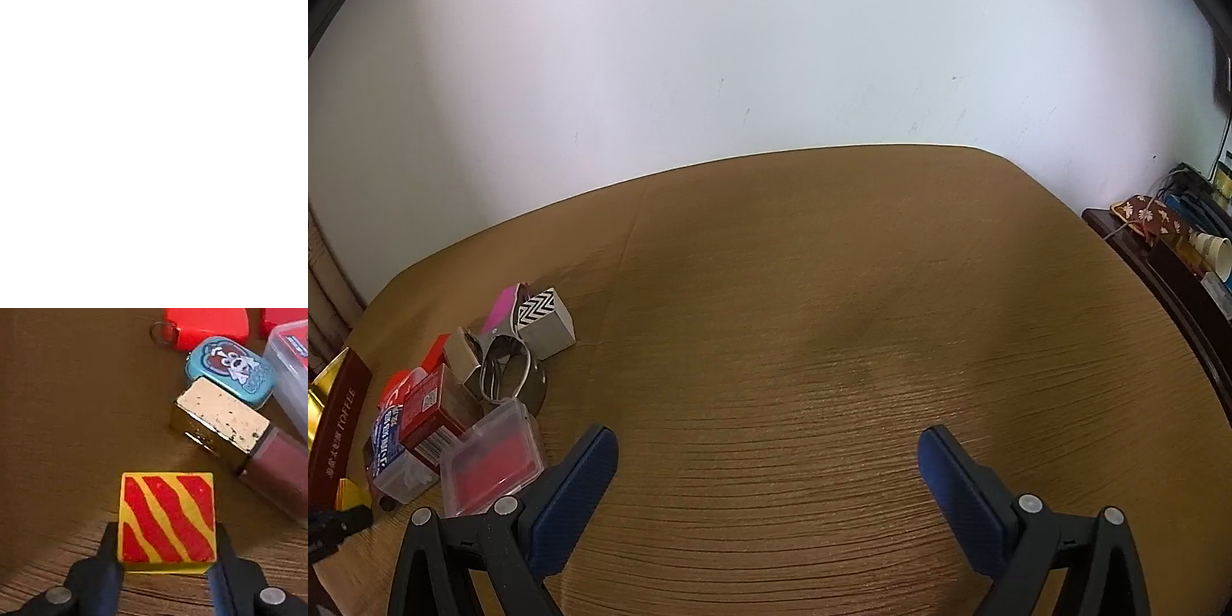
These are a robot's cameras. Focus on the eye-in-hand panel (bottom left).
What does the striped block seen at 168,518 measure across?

0.03 meters

